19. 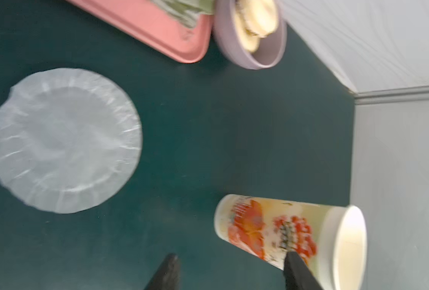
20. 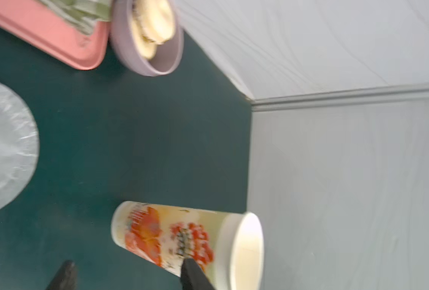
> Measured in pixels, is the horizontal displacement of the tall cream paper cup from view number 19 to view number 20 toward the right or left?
Left.
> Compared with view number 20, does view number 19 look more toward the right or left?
Left.
